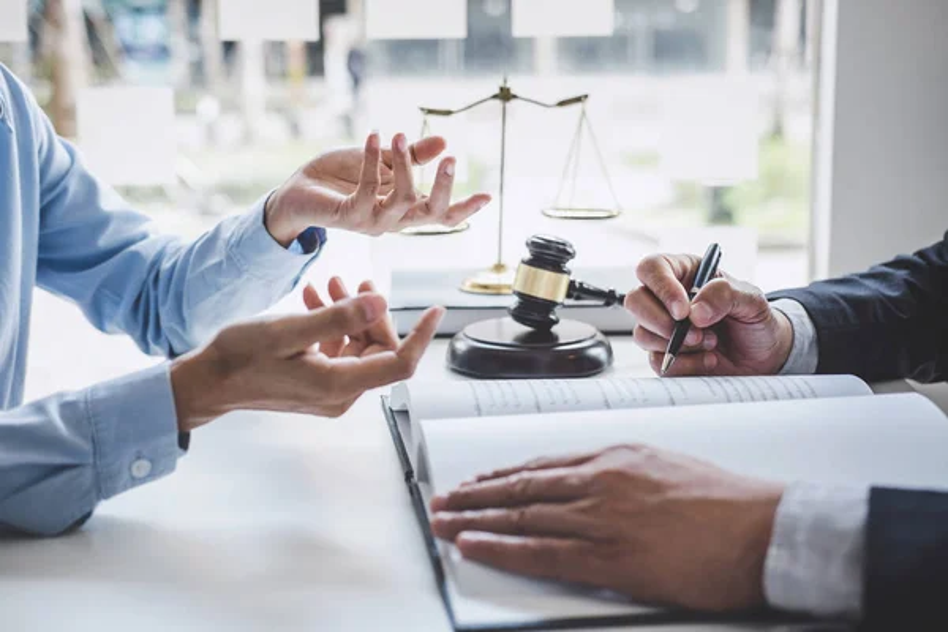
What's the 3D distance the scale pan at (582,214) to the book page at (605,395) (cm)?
43 cm
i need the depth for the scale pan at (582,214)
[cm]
142 cm
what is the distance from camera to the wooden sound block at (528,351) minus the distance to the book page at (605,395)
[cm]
16 cm
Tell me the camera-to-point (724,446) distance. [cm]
92 cm
